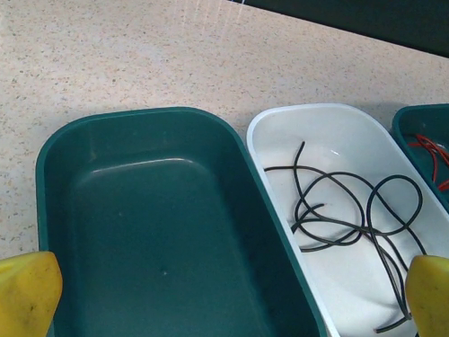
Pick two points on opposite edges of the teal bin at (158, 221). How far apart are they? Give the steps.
Physical size ~ 16.5 cm
Opposite edges: (41, 245), (283, 232)
Apparent size = sqrt((283 - 41)**2 + (245 - 232)**2) = 242 px
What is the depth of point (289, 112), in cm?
35.6
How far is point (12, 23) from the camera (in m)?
0.43
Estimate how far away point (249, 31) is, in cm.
54.0
